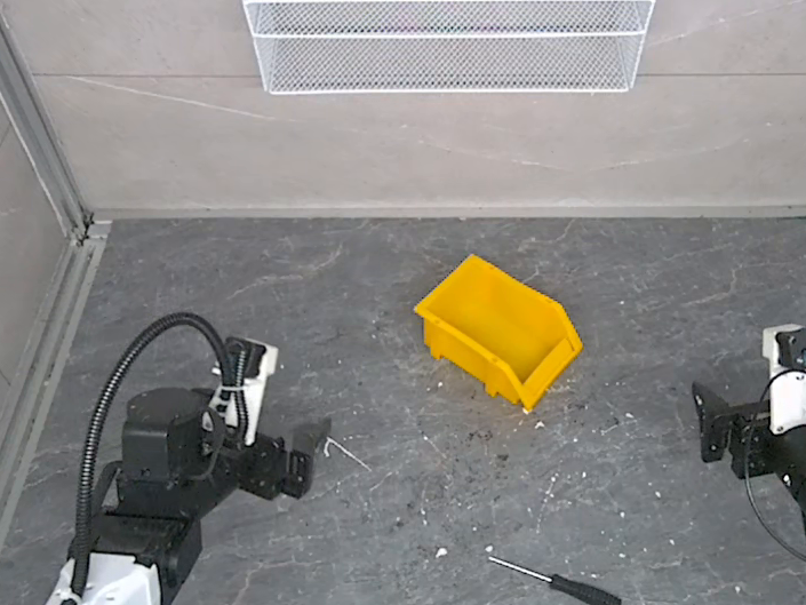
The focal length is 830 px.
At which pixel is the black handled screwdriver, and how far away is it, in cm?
(572, 588), 86.9 cm
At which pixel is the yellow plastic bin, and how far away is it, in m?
(484, 320), 1.093 m
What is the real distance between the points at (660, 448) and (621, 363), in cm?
12.7
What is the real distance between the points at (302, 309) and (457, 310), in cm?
21.2
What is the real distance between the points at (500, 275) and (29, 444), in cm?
61.5
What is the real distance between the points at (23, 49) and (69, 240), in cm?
31.4
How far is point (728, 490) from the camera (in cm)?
95.7
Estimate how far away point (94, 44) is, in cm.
105.5
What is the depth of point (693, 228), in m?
1.22
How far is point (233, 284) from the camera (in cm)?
115.7
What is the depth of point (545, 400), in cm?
102.5
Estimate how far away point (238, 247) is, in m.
1.20
